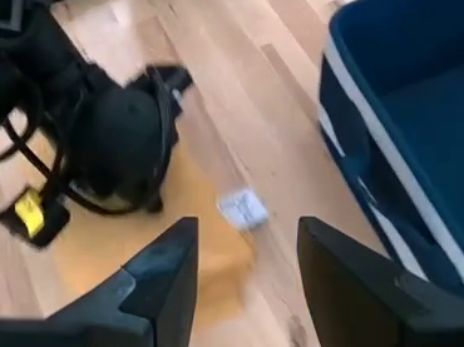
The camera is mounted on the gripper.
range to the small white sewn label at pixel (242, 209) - 38.4 cm
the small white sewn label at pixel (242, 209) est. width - 3.6 cm
